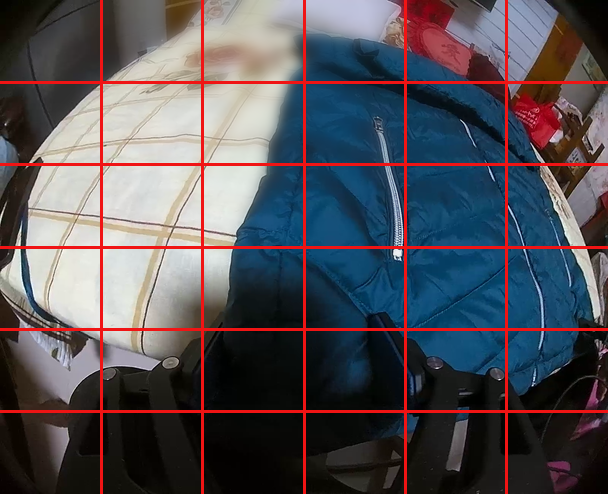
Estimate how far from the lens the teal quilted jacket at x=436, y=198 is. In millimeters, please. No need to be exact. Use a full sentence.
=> Along the camera's viewing axis, the teal quilted jacket at x=436, y=198 is 154 mm out.
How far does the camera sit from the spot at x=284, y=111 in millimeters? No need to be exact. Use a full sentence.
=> The spot at x=284, y=111 appears at a camera distance of 180 mm.
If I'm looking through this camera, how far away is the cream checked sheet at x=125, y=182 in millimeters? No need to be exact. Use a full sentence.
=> The cream checked sheet at x=125, y=182 has a depth from the camera of 144 mm.
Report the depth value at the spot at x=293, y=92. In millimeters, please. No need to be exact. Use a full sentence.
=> In camera coordinates, the spot at x=293, y=92 has a depth of 193 mm.
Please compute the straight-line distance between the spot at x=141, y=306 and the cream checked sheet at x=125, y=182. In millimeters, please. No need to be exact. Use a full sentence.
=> The spot at x=141, y=306 and the cream checked sheet at x=125, y=182 are 109 mm apart.
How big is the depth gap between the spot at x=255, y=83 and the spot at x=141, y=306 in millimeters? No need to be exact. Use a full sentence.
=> The additional distance from the camera to the spot at x=255, y=83, beyond the spot at x=141, y=306, is 120 mm.
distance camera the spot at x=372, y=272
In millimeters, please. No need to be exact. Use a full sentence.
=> The distance from the camera to the spot at x=372, y=272 comes out to 117 mm.
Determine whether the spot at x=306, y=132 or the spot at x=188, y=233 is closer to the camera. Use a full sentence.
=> Out of the spot at x=306, y=132 and the spot at x=188, y=233, closest to the camera is the spot at x=188, y=233.
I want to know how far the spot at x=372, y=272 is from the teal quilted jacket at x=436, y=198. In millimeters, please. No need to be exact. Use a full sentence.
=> The distance of the spot at x=372, y=272 from the teal quilted jacket at x=436, y=198 is about 92 mm.
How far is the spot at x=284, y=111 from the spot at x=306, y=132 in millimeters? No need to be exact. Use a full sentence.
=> From the spot at x=284, y=111 to the spot at x=306, y=132 it is 45 mm.
